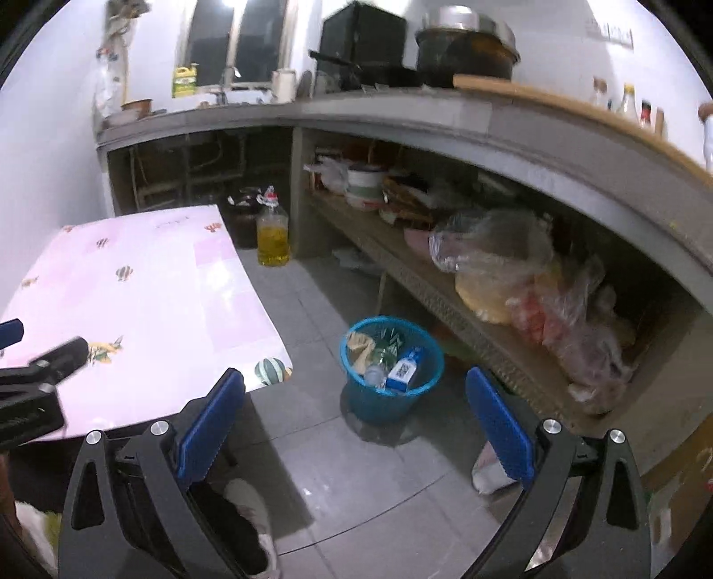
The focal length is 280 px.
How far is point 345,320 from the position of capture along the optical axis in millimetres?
1042

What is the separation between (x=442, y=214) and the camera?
2.242ft

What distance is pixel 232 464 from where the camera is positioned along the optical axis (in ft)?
1.767

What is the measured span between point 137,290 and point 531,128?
0.585 m

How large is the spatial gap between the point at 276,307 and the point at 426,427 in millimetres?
710

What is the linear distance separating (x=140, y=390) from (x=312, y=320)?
0.826 metres

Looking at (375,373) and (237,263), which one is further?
(375,373)

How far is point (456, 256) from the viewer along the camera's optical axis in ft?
1.444

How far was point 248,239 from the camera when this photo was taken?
1398 millimetres

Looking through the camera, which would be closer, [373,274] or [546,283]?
[546,283]

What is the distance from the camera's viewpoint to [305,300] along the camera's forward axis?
111.1 cm

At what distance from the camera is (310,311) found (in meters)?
1.067

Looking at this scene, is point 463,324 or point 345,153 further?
point 345,153

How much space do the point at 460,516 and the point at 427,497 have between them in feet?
0.359

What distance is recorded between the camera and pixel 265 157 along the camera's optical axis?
1471 millimetres

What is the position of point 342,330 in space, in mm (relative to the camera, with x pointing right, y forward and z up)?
(-41, 994, -134)

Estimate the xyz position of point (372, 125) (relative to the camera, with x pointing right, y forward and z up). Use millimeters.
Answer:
(48, 581, 413)
